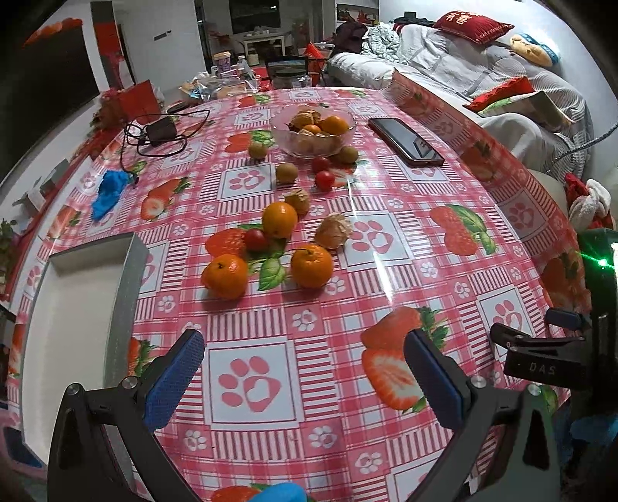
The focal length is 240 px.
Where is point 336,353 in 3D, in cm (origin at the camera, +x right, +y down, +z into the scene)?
(2.5, 6.8, 16.9)

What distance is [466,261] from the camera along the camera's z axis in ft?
0.690

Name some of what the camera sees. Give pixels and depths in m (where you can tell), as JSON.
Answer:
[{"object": "grey tray", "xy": [127, 294], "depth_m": 0.181}, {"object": "tablecloth", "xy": [386, 277], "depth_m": 0.202}, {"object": "glass bowl", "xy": [313, 133]}]

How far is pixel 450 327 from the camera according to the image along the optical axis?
0.569ft

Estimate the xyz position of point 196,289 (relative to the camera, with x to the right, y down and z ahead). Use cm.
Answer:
(-9.9, 2.4, 20.4)

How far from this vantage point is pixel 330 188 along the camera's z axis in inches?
10.74

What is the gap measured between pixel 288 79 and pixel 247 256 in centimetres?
81.5

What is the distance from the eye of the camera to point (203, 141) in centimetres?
37.0

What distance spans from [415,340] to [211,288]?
6.10 inches

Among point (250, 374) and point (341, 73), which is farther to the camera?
point (341, 73)

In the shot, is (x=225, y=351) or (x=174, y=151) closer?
(x=225, y=351)

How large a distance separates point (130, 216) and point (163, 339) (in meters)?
0.208

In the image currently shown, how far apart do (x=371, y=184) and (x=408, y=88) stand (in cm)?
42.3

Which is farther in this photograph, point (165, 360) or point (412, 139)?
point (412, 139)

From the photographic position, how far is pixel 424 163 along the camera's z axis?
0.987 ft

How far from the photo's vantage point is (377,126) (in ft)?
1.177

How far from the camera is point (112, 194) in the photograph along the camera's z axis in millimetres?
293

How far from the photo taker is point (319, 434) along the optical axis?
0.443ft
